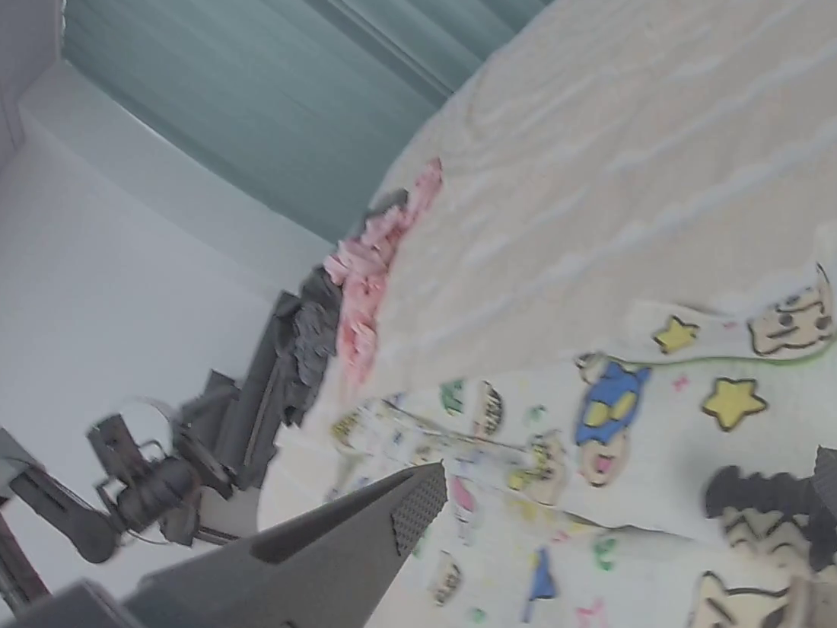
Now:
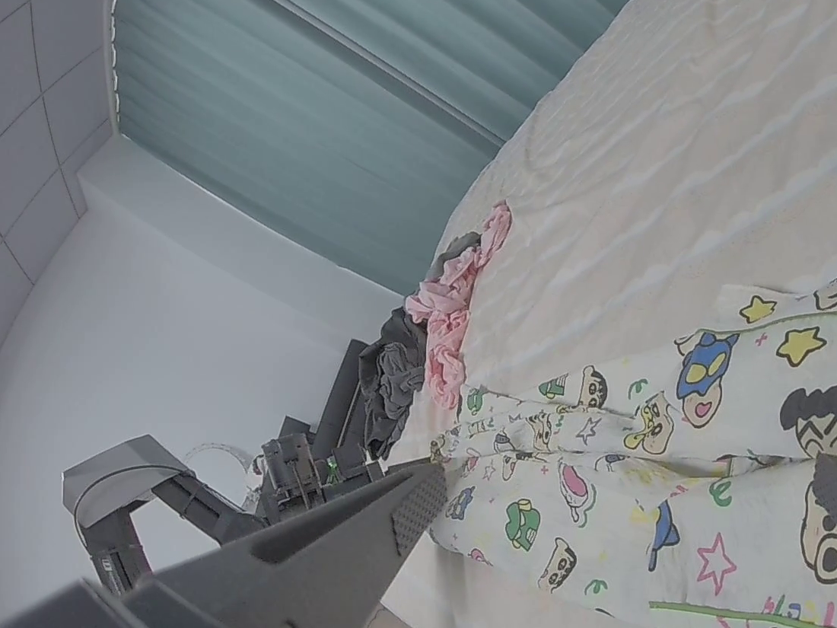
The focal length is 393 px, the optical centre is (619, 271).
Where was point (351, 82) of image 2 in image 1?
[298, 17]
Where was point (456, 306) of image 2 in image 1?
[376, 269]
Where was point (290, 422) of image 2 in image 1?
[215, 376]
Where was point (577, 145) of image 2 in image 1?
[518, 106]
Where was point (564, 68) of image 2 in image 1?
[523, 22]
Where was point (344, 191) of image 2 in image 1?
[282, 133]
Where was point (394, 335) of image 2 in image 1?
[313, 294]
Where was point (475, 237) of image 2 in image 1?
[403, 195]
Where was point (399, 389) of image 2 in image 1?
[314, 353]
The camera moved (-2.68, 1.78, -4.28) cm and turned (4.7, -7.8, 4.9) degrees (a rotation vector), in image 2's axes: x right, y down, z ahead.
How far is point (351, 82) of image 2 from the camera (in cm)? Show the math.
Same point in image 1: (298, 17)
Lens distortion: too large to triangulate
Depth: about 146.1 cm
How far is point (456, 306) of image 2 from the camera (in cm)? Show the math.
Same point in image 1: (376, 269)
Lens distortion: too large to triangulate
Depth: about 76.2 cm
